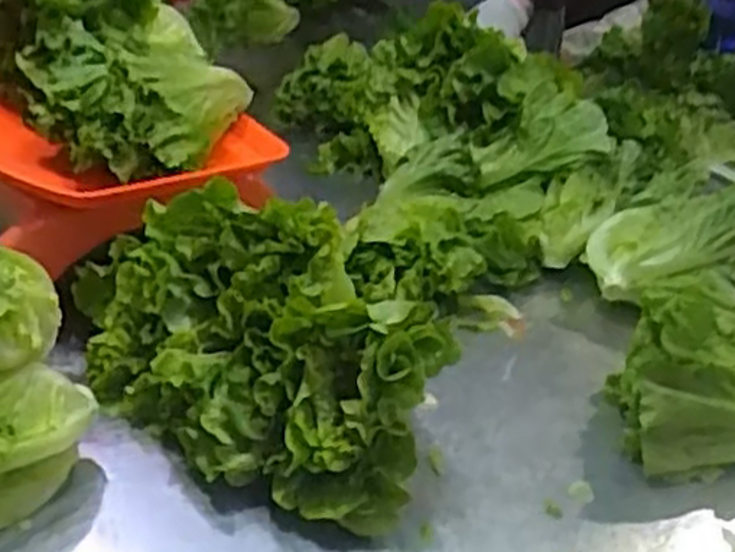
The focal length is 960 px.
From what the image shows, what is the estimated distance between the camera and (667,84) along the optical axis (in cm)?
172.4

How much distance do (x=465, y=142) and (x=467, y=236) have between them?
172mm

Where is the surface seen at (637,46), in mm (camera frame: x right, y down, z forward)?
(542, -460, 1914)

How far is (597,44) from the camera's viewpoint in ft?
6.128

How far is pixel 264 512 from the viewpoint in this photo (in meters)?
0.634

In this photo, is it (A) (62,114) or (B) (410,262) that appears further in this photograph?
(B) (410,262)

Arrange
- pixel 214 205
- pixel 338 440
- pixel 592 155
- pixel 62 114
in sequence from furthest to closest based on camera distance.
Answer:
pixel 592 155
pixel 62 114
pixel 214 205
pixel 338 440

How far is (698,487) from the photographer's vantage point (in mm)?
700

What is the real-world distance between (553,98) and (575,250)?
17.8 centimetres

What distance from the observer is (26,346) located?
604 mm

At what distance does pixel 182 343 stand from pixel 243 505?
0.394ft

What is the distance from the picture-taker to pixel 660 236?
0.862 meters

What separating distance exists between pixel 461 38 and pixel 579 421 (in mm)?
461

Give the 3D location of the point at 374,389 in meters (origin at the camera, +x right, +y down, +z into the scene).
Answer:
(0.005, 0.070, 0.595)

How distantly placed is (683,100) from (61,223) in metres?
1.301

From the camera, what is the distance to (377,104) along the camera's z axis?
1068 millimetres

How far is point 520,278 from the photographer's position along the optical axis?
906 mm

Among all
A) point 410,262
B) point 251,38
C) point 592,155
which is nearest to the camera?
point 410,262

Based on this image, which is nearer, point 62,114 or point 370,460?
point 370,460

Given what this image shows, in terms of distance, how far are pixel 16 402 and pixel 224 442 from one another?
0.424 feet

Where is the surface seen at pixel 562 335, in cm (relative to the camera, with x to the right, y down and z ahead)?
(17.7, 5.4, 86.6)

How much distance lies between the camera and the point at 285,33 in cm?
127.3

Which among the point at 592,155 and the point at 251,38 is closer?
the point at 592,155
